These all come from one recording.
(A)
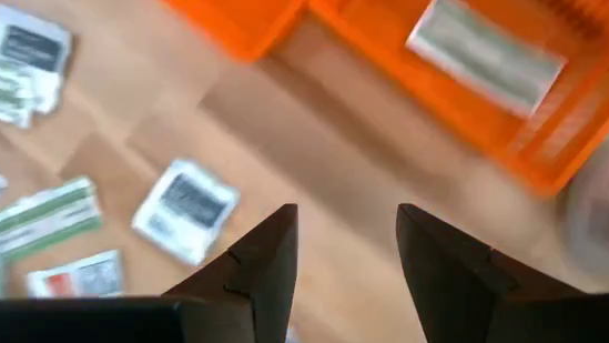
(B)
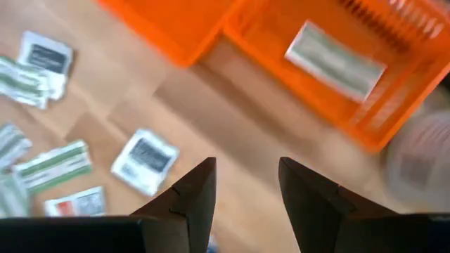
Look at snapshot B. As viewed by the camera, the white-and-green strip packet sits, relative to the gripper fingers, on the right.
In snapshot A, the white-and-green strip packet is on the right.
